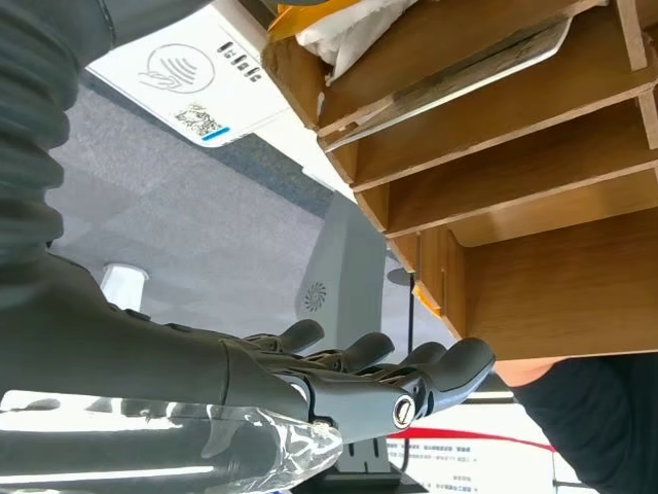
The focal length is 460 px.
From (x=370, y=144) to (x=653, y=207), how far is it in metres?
0.129

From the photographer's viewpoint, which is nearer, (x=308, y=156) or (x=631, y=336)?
(x=631, y=336)

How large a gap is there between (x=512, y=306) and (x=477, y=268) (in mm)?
29

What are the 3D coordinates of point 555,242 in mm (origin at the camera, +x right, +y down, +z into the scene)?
(110, -2, 215)

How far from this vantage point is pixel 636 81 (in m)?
0.121

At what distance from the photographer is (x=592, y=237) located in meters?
0.205

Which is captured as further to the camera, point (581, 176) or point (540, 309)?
point (540, 309)

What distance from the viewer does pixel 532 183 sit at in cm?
15.4

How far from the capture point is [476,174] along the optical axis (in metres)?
0.172

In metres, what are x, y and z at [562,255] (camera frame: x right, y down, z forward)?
(0.111, 0.004, 0.210)

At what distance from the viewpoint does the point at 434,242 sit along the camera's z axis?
0.725 feet

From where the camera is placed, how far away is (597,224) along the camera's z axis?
0.206 metres

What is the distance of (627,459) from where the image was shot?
0.656 meters

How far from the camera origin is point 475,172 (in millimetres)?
172

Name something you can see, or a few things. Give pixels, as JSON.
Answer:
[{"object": "flat pale card", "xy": [458, 77]}]

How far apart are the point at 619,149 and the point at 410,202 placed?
3.00 inches

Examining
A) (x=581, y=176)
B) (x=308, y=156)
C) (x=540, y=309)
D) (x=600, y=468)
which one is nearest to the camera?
(x=581, y=176)
